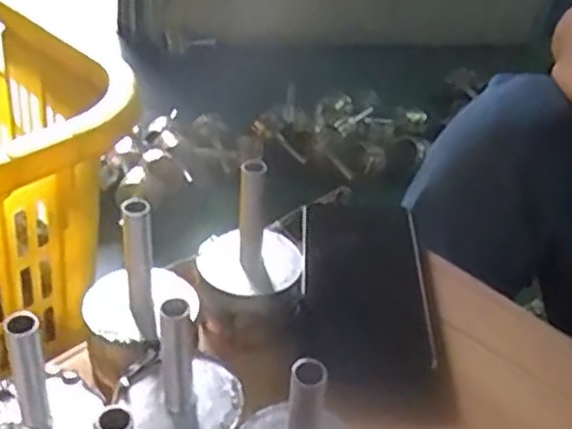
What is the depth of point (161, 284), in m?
0.378
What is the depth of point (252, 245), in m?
0.414
